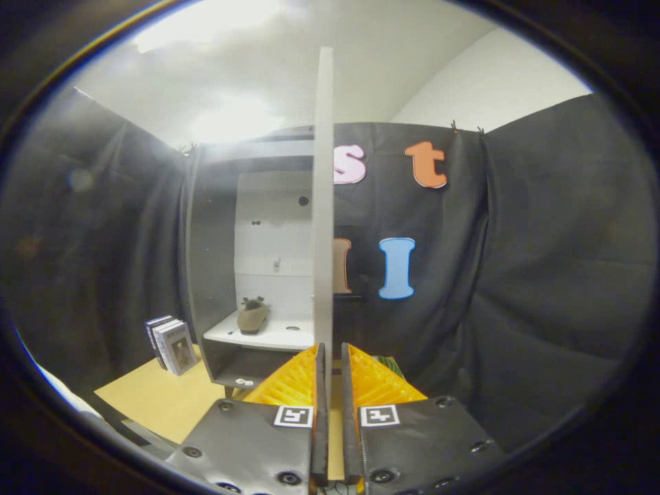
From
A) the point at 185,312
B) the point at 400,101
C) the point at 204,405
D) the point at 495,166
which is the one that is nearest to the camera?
the point at 204,405

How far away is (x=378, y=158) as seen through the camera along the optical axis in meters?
0.829

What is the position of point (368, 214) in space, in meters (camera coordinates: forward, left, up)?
(0.854, -0.147, 0.146)

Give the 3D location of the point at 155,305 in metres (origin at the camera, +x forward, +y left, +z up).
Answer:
(0.847, 0.888, -0.322)

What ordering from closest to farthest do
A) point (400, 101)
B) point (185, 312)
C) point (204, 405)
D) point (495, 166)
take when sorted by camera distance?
point (204, 405) < point (495, 166) < point (185, 312) < point (400, 101)

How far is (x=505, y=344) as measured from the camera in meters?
0.575

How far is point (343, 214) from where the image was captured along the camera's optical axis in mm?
872

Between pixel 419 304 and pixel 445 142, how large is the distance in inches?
31.04

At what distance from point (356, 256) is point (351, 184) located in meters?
0.329

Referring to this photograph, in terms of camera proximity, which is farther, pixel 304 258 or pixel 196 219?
pixel 304 258

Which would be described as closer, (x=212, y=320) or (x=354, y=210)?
(x=212, y=320)

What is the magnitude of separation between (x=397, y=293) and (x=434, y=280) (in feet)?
0.533

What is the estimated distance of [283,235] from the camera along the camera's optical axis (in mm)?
819

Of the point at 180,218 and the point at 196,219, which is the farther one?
the point at 180,218

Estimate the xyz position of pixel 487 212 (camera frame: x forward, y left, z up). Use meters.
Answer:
(0.742, -0.631, 0.169)

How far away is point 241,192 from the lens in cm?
81.6

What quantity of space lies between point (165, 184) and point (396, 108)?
182.1 cm

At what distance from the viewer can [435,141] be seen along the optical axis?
77.1 centimetres

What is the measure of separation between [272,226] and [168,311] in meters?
0.826

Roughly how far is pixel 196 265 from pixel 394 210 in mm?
715

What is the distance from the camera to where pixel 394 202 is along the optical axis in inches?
32.71

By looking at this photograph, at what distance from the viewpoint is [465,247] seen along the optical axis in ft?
2.509

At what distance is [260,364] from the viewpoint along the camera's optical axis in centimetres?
66.2
